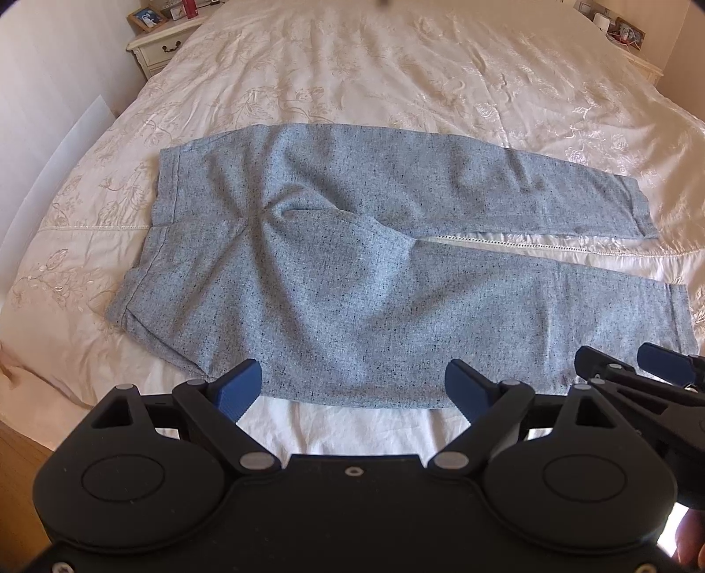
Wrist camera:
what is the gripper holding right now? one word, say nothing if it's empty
Nothing

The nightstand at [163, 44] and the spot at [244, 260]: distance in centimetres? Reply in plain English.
Going straight from the nightstand at [163, 44] to the spot at [244, 260] covers 162.4 cm.

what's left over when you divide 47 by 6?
The remainder is 5, since 6 times 7 is 42.

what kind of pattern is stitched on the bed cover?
Floral embroidery

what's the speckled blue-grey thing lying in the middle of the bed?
It's a piece of fabric, loosely folded over with some wrinkles.

